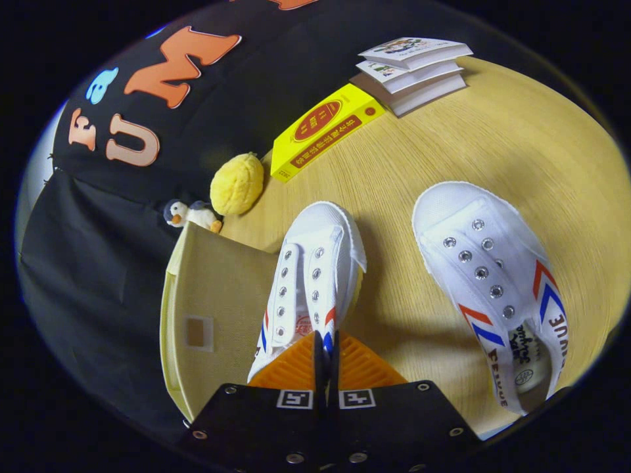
- distance from camera to the yellow carton @ <325, 131>?
- The yellow carton @ <325, 131> is at a depth of 35.5cm.
- How far is the yellow plush ball @ <236, 184> from where the picture was taken?
- The z-distance from the camera to the yellow plush ball @ <236, 184> is 46.8cm.
- How far away from the viewer does the point at <246, 209> sit?
- The estimated depth of the point at <246, 209> from the camera is 53.7cm.
